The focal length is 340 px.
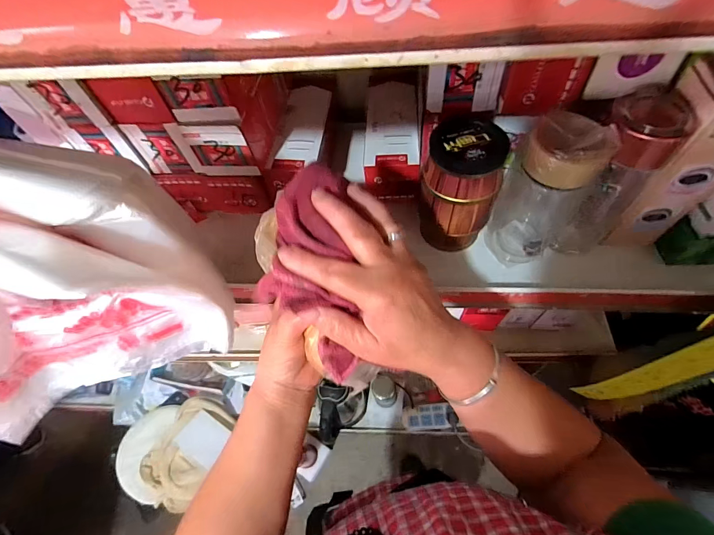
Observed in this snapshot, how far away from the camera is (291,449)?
295mm

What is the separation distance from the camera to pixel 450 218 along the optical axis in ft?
1.20

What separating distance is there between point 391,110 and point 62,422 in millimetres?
1658

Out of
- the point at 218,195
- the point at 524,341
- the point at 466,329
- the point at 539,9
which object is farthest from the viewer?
the point at 524,341

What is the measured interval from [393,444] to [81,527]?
124.1 cm

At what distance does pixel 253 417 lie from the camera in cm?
29.2

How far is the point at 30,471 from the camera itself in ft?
4.18

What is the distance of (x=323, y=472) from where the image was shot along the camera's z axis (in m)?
1.13

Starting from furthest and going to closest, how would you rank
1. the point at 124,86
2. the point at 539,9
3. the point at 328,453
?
the point at 328,453 → the point at 124,86 → the point at 539,9

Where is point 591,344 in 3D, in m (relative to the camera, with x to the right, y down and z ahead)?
(0.432, 0.143, 0.608)

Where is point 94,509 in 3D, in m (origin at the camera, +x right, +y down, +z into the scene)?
(-1.015, 0.944, 1.355)

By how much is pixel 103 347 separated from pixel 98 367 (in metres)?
0.04

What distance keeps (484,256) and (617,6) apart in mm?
333

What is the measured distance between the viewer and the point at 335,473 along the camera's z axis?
1130 millimetres

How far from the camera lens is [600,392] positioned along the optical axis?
0.50m

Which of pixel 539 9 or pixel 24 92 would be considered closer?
pixel 539 9

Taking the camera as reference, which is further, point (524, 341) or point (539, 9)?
point (524, 341)

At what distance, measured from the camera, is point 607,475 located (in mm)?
257

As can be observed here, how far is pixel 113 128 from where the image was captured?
38.5 centimetres

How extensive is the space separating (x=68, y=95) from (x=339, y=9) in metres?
0.36

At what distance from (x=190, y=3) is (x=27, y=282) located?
17.2 centimetres

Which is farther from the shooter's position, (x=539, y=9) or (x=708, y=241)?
(x=708, y=241)

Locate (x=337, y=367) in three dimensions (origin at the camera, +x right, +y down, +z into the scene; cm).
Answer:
(-1.5, 7.7, 25.9)
